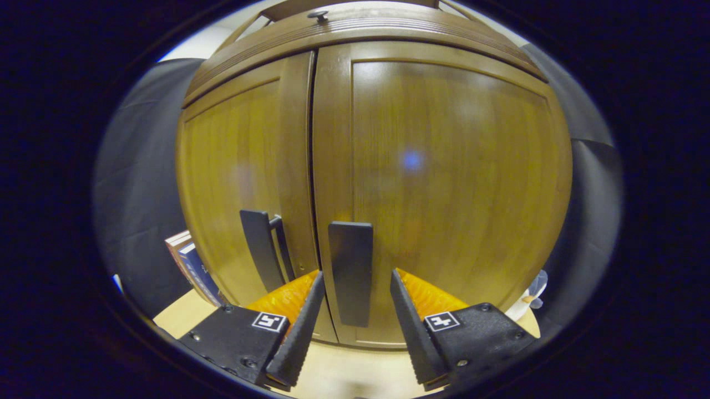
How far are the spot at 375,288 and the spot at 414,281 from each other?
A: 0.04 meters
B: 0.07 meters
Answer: B
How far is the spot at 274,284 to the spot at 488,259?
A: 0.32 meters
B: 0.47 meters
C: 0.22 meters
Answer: C
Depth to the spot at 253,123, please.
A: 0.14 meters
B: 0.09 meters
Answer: A
